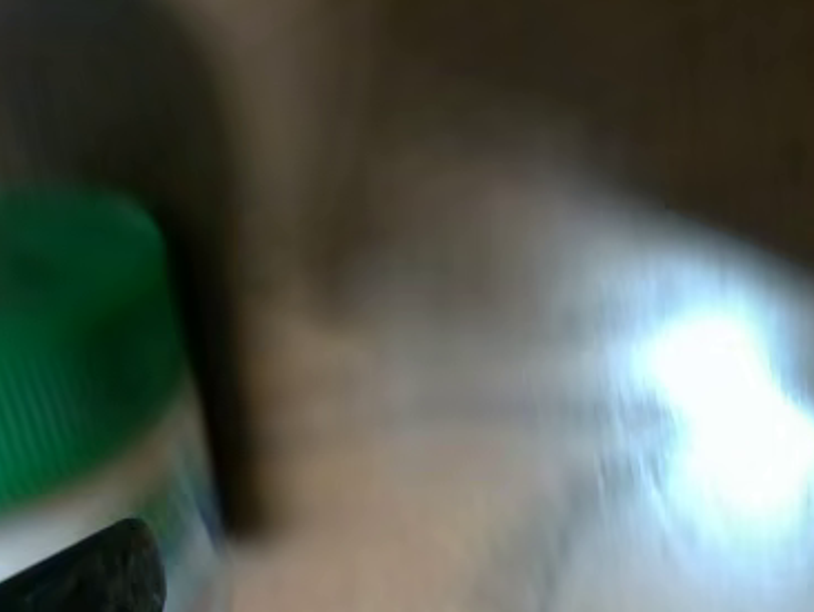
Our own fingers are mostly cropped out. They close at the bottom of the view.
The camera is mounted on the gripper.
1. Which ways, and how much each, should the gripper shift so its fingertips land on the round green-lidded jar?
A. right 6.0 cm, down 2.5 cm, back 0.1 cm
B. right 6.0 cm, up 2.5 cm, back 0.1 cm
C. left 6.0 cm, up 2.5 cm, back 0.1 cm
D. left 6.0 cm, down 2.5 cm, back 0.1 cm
C
